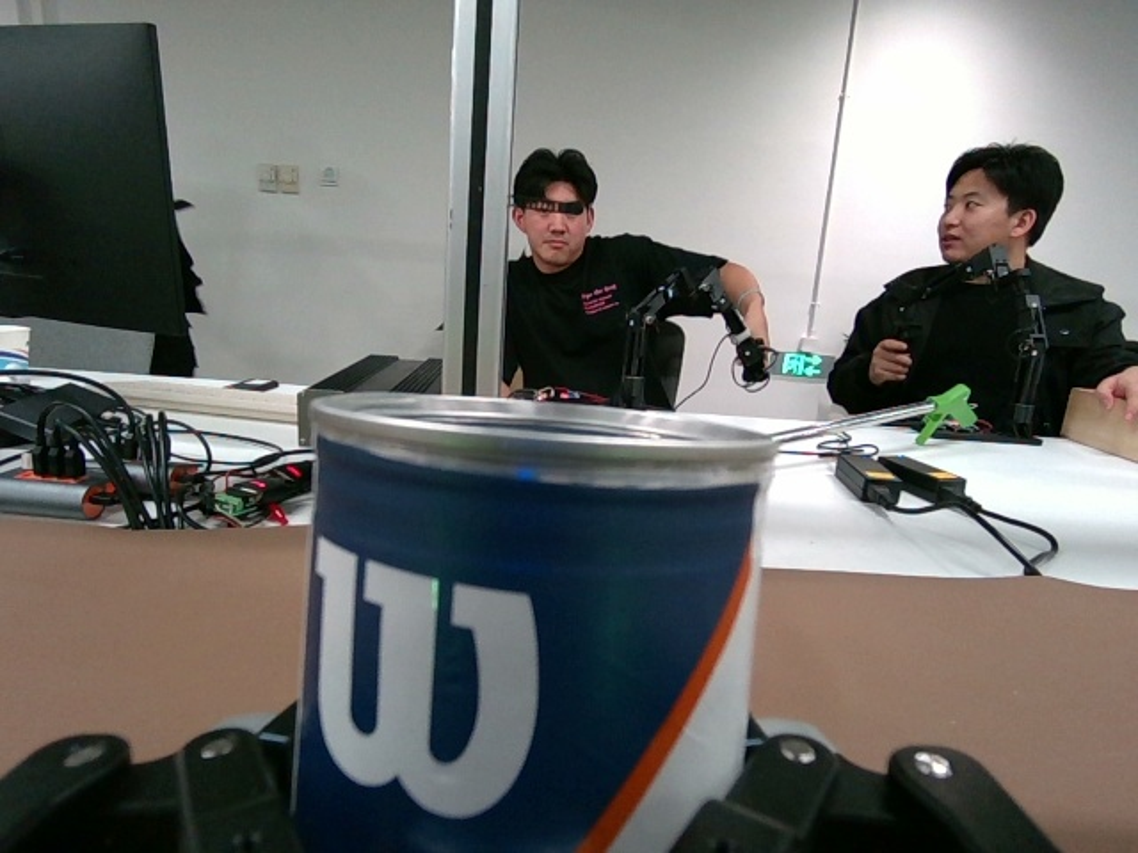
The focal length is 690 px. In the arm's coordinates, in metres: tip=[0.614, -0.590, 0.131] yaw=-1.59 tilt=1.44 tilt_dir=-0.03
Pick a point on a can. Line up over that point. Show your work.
Can: at (536, 576)
Spot straight below the gripper: (531, 694)
Gap right in the image ≈ 0.001 m
Gap up in the image ≈ -0.067 m, ignoring height (the point only appears above the landing spot because of the viewpoint)
Image right, in the arm's axes = (cos(yaw), sin(yaw)) = (cos(-1.59), sin(-1.59)) = (-0.019, -1.000)
Image up, in the arm's axes = (-sin(yaw), cos(yaw)) = (1.000, -0.019)
Move = gap right · image right + gap up · image up = 0.001 · (-0.019, -1.000) + (-0.067) · (1.000, -0.019) = (-0.067, 0.000) m
New position = tip + move = (0.614, -0.590) + (-0.067, 0.000) = (0.547, -0.590) m
Distance to move = √((-0.067)² + 0.000²) = 0.067 m
Lined up before moving (within 0.02 m)? 0.067 ≥ 0.02, so no
